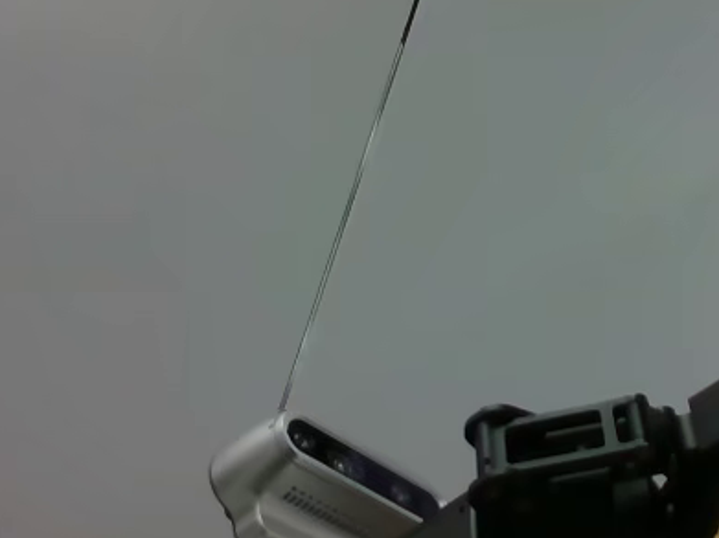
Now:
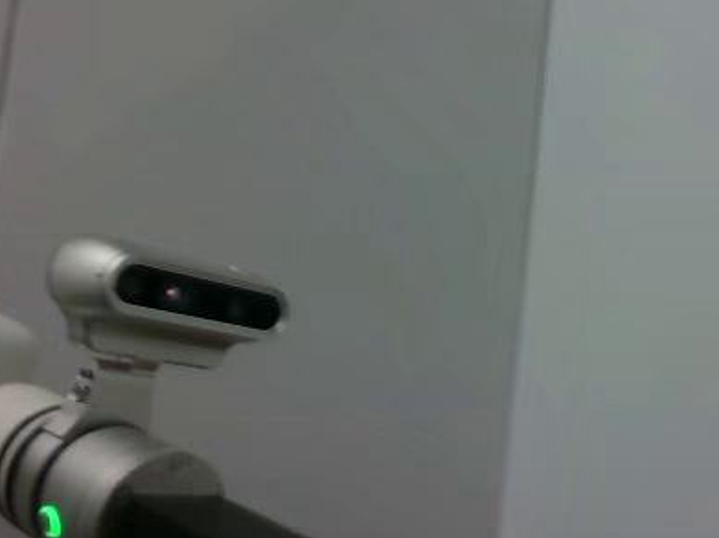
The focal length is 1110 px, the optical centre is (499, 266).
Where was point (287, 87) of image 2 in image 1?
[601, 327]
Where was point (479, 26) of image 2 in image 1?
out of view
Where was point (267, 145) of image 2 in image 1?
[571, 386]
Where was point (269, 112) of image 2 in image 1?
[578, 351]
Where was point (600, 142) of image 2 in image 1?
out of view
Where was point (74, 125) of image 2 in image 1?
[382, 339]
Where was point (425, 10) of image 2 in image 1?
out of view
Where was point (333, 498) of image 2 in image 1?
out of view
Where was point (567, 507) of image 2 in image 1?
out of view
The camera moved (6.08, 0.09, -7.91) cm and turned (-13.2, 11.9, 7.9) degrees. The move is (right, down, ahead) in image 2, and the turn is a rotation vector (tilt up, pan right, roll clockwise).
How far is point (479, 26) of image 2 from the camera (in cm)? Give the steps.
Match in image 1: out of view, so can't triangulate
Depth by eye ≈ 88.6 cm
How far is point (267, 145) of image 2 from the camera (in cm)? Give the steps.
Match in image 1: (571, 386)
Lens distortion: small
Corrected for the turn = (571, 386) rotated by (13.2, -11.9, -7.9) degrees = (337, 134)
Disparity in x = 337 - 267 = 70 px
Pixels from centre = 337 - 499 = -162 px
Depth = (focal length · move right - pixels from centre · move ahead) / disparity = (1110 · 6.08 - (-162) · (-7.91)) / 70 = (6748.8 - 1281.42) / 70 = 5467.38 / 70 = 78.1 cm
